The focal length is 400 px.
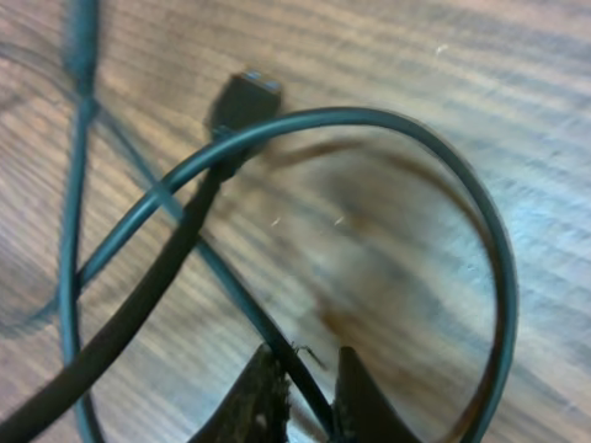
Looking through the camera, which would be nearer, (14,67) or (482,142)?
(482,142)

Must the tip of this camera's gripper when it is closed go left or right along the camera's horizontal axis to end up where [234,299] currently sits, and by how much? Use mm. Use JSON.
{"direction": "left", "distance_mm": 24}

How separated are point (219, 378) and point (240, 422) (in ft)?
0.232

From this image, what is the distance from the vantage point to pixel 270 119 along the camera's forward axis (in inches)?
4.91

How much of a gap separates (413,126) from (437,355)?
67 mm

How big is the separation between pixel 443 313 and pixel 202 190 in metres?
0.082

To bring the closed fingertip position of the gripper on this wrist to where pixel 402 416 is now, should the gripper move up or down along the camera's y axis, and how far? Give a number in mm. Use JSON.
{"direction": "down", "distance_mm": 22}

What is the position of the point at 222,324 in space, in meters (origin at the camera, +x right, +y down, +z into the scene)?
(-0.023, 0.032, 0.128)

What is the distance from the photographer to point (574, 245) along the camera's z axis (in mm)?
104

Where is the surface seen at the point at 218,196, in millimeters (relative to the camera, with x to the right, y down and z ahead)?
(-25, -8, 130)

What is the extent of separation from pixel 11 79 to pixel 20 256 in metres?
0.066

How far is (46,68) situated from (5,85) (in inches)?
0.72

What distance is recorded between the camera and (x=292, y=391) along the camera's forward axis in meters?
0.120

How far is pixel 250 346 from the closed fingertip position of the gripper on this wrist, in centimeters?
3.6

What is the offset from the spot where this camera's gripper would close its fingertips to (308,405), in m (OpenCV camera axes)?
(-0.001, 0.019, 0.021)

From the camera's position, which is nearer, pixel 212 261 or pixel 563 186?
pixel 563 186

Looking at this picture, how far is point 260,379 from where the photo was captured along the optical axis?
7.4cm

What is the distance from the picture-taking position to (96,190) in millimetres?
141

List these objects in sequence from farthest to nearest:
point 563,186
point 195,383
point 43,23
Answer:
point 43,23 → point 195,383 → point 563,186

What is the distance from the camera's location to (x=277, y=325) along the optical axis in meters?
0.123

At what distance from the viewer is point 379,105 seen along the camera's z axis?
119 millimetres

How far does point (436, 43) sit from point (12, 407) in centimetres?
18.6

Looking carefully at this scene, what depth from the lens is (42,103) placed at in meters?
0.149

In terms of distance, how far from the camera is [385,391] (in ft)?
0.375

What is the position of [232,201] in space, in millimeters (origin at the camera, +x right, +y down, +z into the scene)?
(-20, -6, 129)

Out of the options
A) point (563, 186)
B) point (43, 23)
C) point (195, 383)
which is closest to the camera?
point (563, 186)
